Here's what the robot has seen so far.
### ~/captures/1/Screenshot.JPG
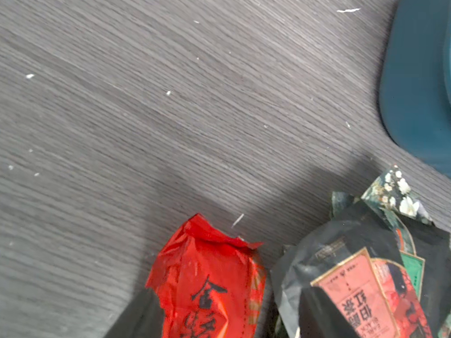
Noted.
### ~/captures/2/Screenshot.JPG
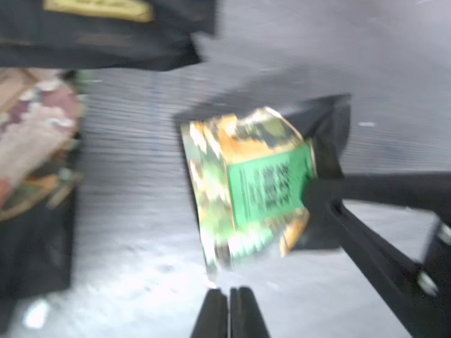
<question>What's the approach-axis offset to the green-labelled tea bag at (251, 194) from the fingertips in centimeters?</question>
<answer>Still 6.6 cm.</answer>
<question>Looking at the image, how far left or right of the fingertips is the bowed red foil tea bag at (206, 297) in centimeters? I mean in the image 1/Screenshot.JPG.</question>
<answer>Roughly 0.7 cm left for the bowed red foil tea bag at (206, 297).</answer>
